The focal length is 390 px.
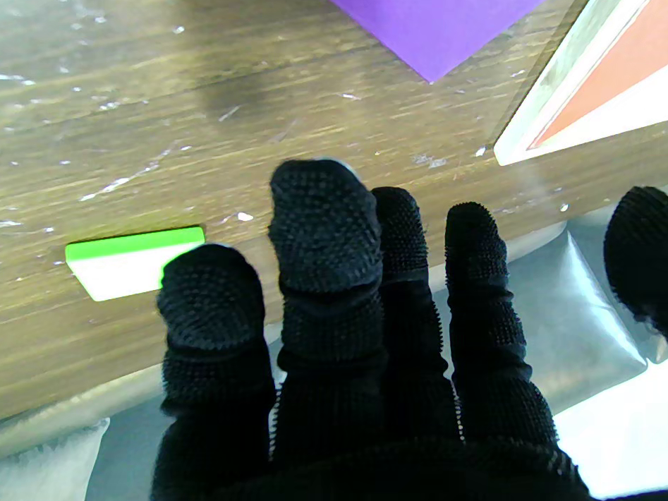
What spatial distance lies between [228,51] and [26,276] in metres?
0.144

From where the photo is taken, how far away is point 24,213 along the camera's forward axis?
143 mm

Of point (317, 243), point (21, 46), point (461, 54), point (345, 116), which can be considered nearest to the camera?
point (317, 243)

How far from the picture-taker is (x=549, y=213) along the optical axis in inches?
16.25

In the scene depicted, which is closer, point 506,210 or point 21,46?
point 21,46

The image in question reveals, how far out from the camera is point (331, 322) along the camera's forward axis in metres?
0.071

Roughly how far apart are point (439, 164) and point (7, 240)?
18.8 cm

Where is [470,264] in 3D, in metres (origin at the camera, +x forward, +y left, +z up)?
(0.113, -0.042, -0.004)

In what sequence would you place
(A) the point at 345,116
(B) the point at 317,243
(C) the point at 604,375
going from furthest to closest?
(C) the point at 604,375, (A) the point at 345,116, (B) the point at 317,243

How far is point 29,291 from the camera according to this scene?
0.644 feet

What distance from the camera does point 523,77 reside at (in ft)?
0.505

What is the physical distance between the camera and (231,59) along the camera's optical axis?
108 millimetres

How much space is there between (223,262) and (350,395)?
1.33 inches

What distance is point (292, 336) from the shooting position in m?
0.075

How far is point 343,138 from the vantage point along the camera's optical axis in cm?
15.8

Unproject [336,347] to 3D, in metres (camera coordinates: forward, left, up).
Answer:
(0.072, -0.001, -0.018)

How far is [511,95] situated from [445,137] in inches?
1.35

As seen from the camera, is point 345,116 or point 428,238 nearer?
point 345,116

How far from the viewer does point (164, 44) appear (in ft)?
0.324

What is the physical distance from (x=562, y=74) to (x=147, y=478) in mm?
504

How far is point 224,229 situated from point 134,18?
0.117 meters

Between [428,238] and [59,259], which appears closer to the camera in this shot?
[59,259]

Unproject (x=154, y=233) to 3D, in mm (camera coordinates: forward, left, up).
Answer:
(181, 78, 7)
